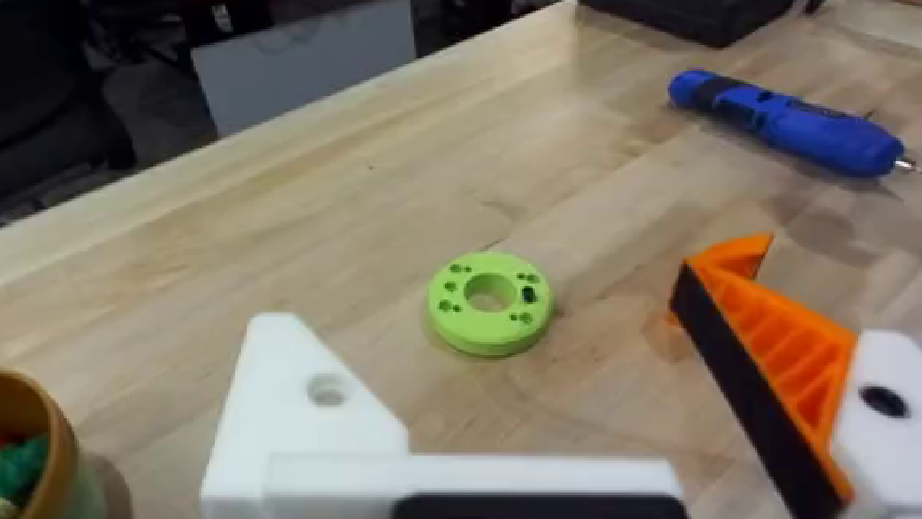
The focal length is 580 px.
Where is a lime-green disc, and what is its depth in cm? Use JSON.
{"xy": [489, 298], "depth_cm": 44.5}
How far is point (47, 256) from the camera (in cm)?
52.3
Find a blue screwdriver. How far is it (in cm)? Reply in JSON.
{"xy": [834, 138], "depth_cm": 50.4}
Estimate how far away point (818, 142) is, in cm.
51.2
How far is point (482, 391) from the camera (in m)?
0.39
